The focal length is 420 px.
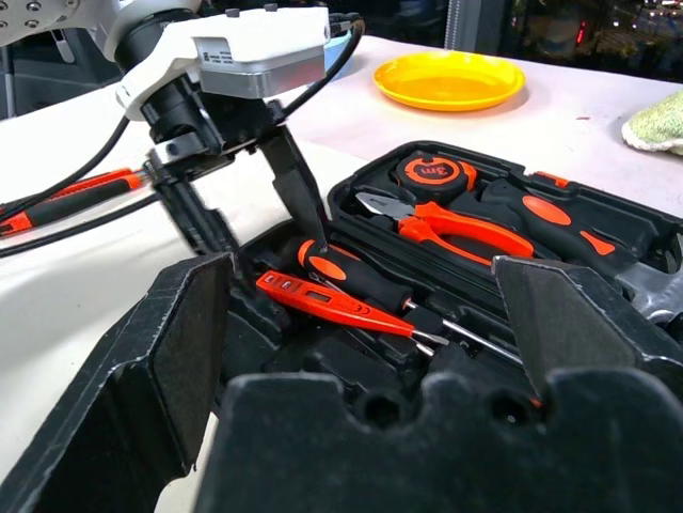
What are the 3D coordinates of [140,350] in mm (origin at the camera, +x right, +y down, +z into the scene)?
(-28, 13, 60)

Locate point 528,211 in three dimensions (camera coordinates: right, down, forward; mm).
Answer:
(129, -30, 281)

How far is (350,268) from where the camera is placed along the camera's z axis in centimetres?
26.0

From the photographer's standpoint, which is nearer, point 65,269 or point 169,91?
point 169,91

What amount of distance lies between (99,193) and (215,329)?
0.346 m

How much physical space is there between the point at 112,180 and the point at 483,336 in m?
0.338

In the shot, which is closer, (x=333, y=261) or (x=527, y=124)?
(x=333, y=261)

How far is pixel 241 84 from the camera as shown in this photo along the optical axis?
0.165m

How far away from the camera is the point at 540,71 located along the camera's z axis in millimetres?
557

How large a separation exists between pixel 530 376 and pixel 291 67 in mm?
137

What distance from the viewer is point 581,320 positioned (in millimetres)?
69

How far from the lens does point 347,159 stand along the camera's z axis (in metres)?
0.403

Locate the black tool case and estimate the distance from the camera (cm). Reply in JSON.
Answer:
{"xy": [598, 230], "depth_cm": 26.4}

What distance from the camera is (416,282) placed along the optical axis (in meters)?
0.247

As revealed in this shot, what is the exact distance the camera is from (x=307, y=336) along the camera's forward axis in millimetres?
237

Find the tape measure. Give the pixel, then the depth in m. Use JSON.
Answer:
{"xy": [433, 171], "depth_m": 0.329}

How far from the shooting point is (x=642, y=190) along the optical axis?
32.8 cm

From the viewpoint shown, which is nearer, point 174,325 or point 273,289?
point 174,325

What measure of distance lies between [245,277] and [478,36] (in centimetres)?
85.9
